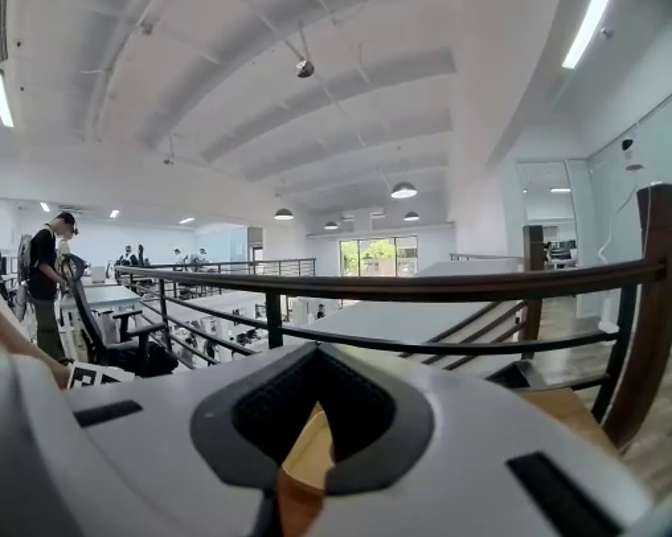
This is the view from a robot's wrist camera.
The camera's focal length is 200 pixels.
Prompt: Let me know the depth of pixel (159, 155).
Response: approx. 3.51 meters

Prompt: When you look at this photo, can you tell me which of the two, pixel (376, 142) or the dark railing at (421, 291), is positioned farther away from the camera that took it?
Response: pixel (376, 142)

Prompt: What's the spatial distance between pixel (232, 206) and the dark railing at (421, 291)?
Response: approx. 5.80 meters

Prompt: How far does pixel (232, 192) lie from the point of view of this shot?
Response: approx. 5.07 meters

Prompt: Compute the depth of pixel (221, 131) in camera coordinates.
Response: approx. 3.38 meters

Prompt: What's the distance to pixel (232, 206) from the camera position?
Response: approx. 5.08 meters

